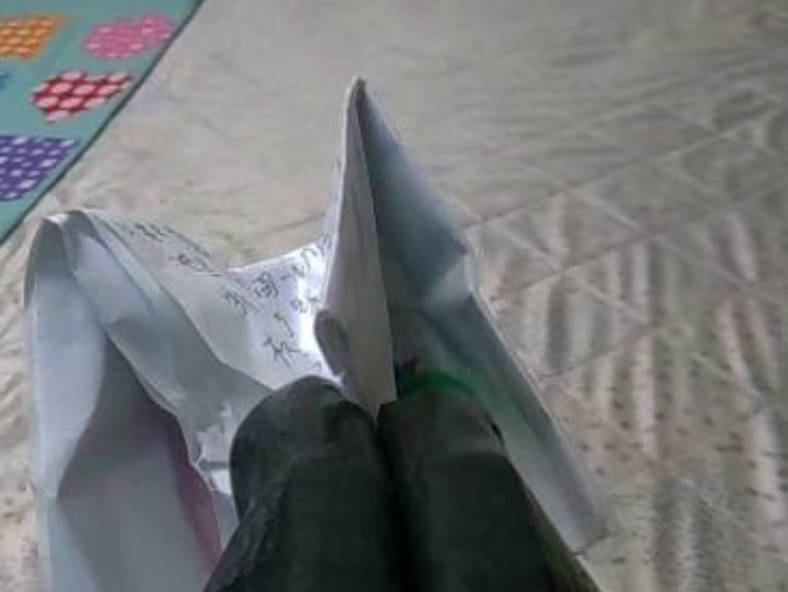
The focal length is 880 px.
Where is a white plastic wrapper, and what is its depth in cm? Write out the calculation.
Position in the image: (156, 342)
Edge pixels: (35, 468), (485, 309)
Size in the image = sqrt((485 - 35)^2 + (468 - 309)^2) = 477 px
Real size ≈ 6.5 cm
Depth = focal length * real size / size in the image = 880 * 6.5 / 477 = 12.0 cm
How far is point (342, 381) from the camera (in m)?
0.107
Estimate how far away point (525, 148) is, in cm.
85.5
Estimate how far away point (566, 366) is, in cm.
62.4
